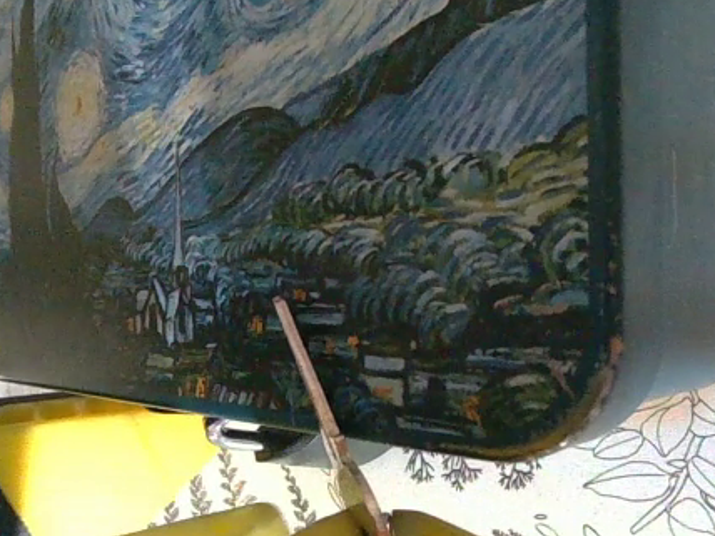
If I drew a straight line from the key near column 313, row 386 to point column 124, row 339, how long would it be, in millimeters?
Roughly 51 millimetres in a straight line.
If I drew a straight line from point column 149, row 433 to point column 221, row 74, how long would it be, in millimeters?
Roughly 112 millimetres in a straight line.
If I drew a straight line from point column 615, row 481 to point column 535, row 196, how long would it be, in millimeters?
Roughly 91 millimetres in a straight line.
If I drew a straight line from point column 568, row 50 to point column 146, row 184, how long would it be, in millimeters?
Roughly 80 millimetres in a straight line.
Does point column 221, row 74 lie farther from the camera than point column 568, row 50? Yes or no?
yes
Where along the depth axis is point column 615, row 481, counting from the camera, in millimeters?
Estimated at 133 millimetres.
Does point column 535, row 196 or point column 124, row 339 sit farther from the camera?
Point column 124, row 339 is further.
